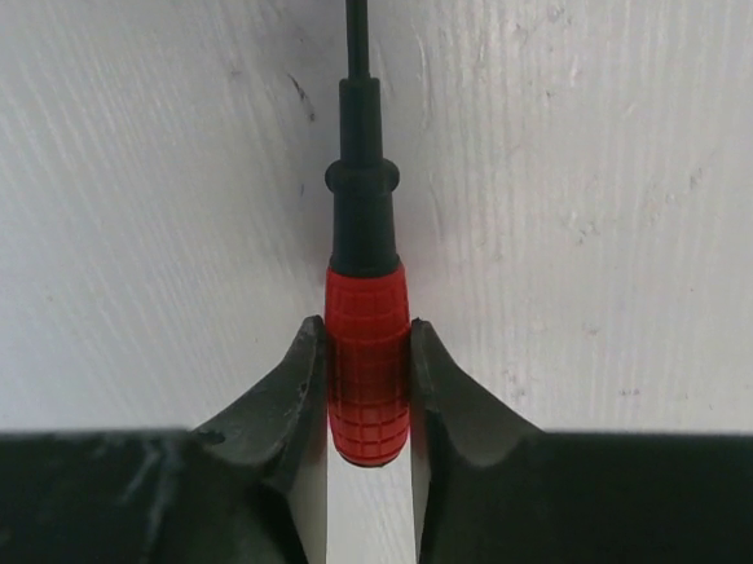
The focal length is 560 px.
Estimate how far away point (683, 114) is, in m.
0.140
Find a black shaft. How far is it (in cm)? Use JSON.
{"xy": [353, 21], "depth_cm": 11.9}
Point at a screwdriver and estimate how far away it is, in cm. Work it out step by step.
Position in the image: (366, 357)
Edge pixels: (367, 27), (367, 466)
Span in the image = 466 - 27 = 439 px
Physical span ≈ 10.5 cm
Depth = focal length * physical span / span in the image = 560 * 10.5 / 439 = 13.4 cm
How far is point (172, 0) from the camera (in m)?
0.124
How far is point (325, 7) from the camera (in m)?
0.125
